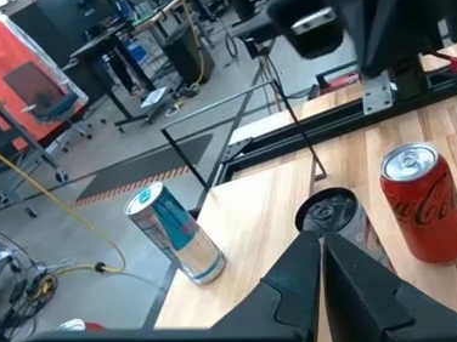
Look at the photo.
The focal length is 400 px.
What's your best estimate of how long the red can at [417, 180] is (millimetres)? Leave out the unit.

128

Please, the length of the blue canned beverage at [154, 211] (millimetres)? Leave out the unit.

140

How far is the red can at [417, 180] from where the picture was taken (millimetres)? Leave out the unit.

350

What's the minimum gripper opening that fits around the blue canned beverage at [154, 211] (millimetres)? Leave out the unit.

51

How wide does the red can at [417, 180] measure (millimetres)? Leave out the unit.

59

